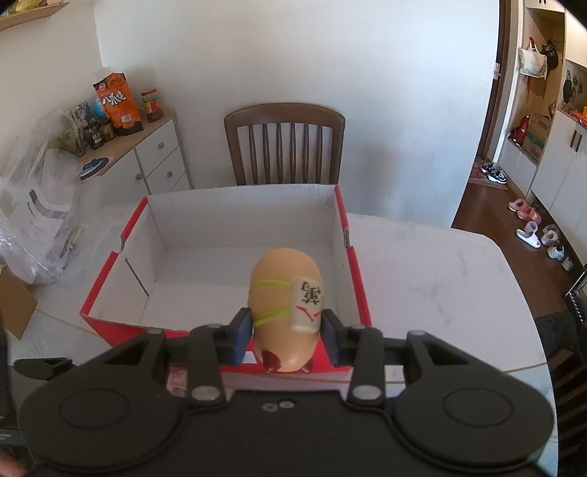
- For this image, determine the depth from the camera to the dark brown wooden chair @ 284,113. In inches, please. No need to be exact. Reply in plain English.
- The z-distance from the camera to the dark brown wooden chair @ 284,113 is 37 in.
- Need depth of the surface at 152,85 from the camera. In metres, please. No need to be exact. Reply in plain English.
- Relative to the camera, the surface at 152,85 sits at a depth of 0.91 m.
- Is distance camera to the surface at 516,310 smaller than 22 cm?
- No
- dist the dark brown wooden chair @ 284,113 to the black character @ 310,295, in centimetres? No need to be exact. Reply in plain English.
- A straight line from the dark brown wooden chair @ 284,113 to the black character @ 310,295 would be 97 cm long.
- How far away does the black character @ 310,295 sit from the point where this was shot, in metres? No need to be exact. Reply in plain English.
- The range from the camera to the black character @ 310,295 is 0.14 m.
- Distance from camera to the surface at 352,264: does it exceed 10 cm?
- Yes
